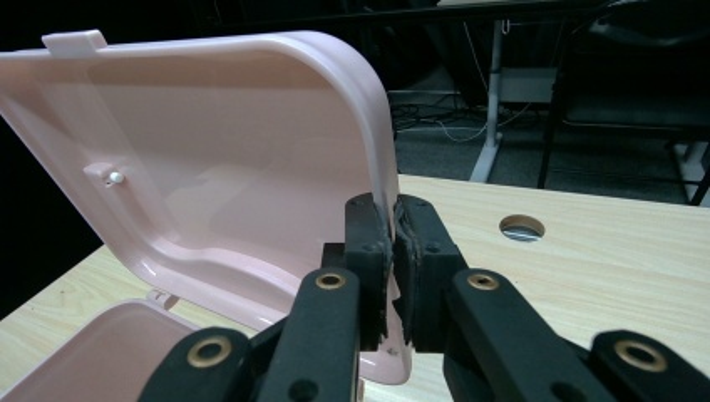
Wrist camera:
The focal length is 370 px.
Is the spot at column 632, row 248 nearer than 20 cm to the camera or not? (Y/N) N
how far away is the spot at column 401, row 257 from the camera in this shot 8.6 cm
Find the distance between the spot at column 352, row 86 and the camera. 9.2 cm
